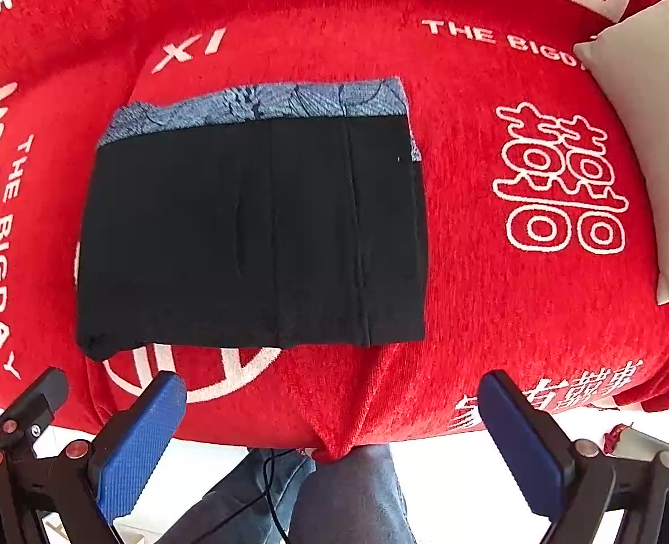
Operator: Quick one: depth of point <412, 154>, in inches? No need to be exact.
Robot: 9 inches
Operator: Estimate the camera's range to point <333, 271>. Report lengths in inches. No need to be exact.
Robot: 9 inches
Operator: Which object lies further away from the lens, point <485, 117> or point <133, 318>?
Robot: point <485, 117>
Operator: Distance of point <333, 271> relative to point <485, 117>, in inches? No need to be exact.
Robot: 9 inches
